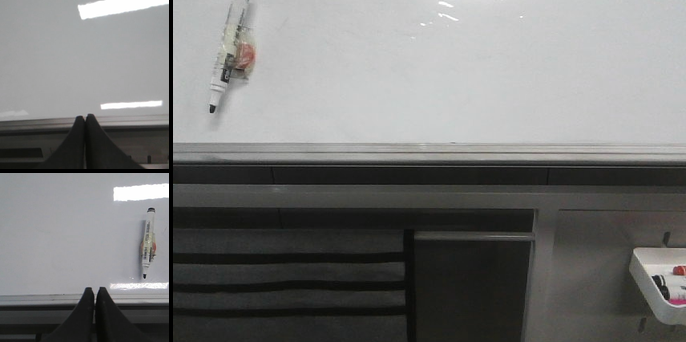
- Tell me the distance between the camera and the marker at (147, 243).
- approx. 32.0 cm
- Measure the marker at (147, 243) to the surface at (5, 284), straight line.
- approx. 27.8 cm
- Please tell me the depth of the surface at (5, 284) as seen from the camera.
- approx. 34.6 cm
